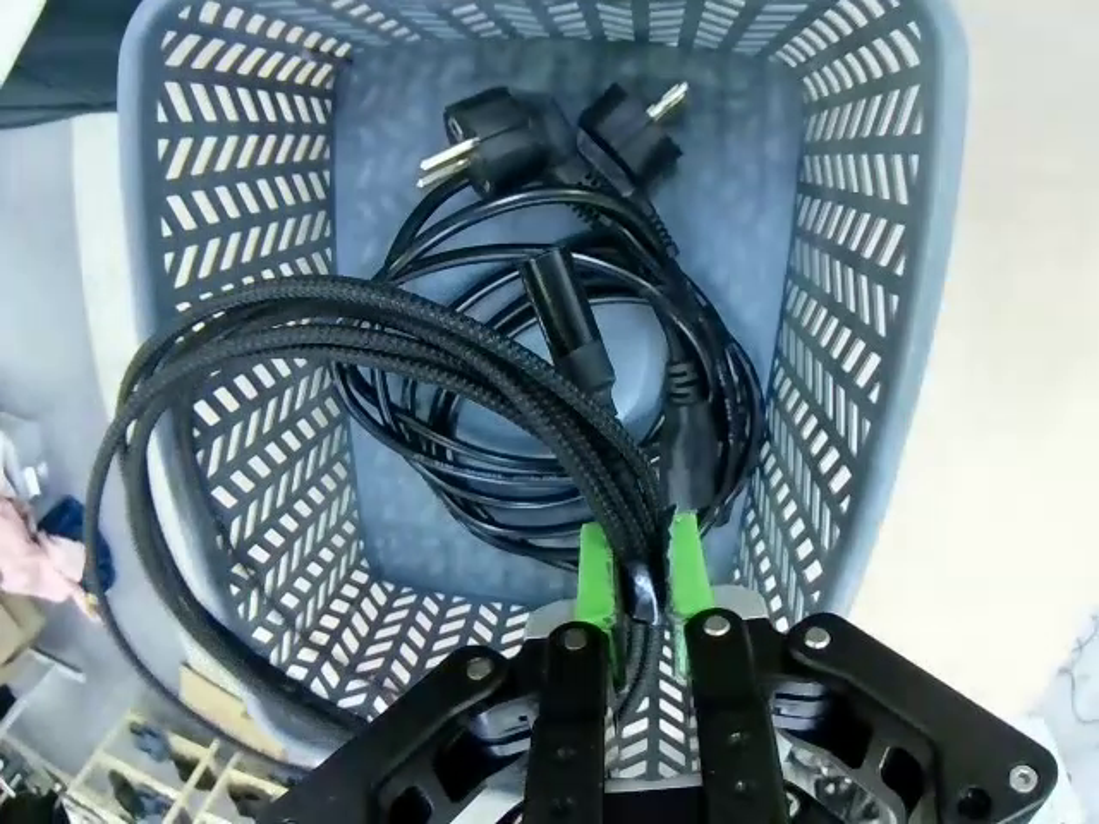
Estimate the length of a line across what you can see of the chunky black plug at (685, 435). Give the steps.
Physical size ≈ 2.2 cm
Endpoints: (661, 435), (715, 435)
Apparent size = 715 - 661 = 54 px
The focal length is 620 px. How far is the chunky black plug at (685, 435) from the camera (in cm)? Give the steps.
Depth = focal length * physical size / apparent size = 620 * 2.2 / 54 = 25.3 cm
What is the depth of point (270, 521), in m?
0.247
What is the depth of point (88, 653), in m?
2.185
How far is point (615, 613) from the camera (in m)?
0.121
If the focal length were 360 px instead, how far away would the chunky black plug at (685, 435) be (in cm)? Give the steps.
Depth = focal length * physical size / apparent size = 360 * 2.2 / 54 = 14.7 cm
